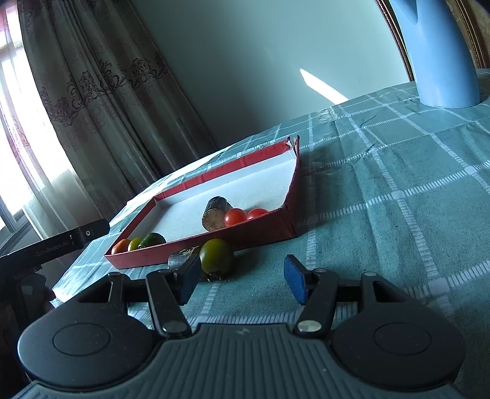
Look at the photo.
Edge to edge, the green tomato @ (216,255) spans 0.03 m.
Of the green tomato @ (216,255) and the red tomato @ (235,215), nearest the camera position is the green tomato.
